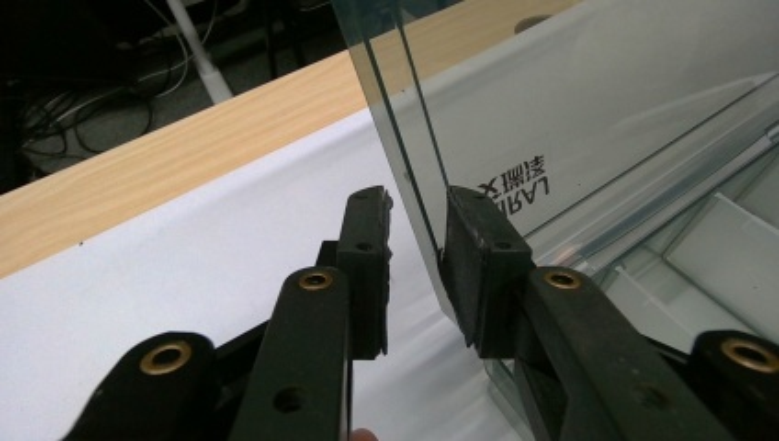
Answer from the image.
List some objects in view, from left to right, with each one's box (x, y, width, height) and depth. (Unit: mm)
1. black cable: [20, 107, 48, 51]; 1292 mm
2. black cable: [24, 154, 62, 26]; 1183 mm
3. black cable: [50, 90, 29, 28]; 1352 mm
4. black cable: [73, 88, 81, 66]; 1354 mm
5. black cable: [134, 29, 42, 68]; 1527 mm
6. white cable: [167, 0, 66, 105]; 1339 mm

